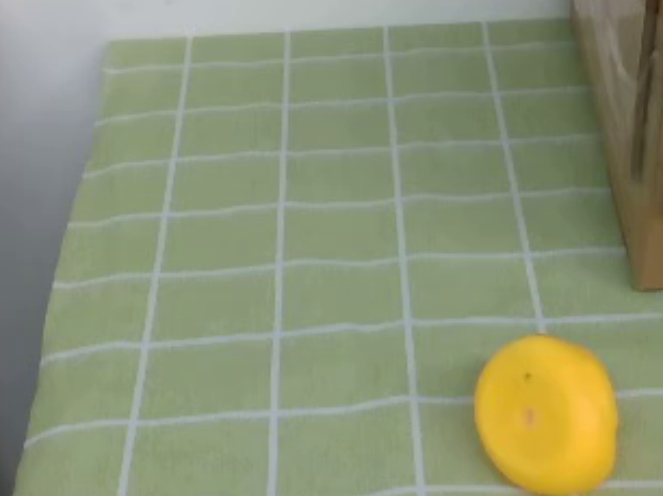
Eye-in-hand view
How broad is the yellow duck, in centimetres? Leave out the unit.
4.1

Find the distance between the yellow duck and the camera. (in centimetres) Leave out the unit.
36.8

